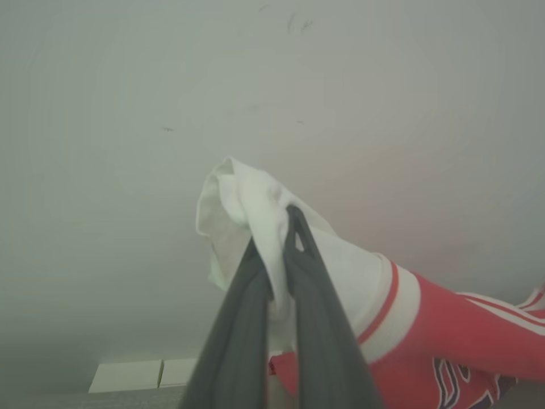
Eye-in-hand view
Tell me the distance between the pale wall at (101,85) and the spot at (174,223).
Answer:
5.6 in
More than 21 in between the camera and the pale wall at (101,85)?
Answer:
no
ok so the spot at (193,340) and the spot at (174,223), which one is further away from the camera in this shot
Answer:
the spot at (193,340)
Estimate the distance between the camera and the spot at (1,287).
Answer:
13.5 in
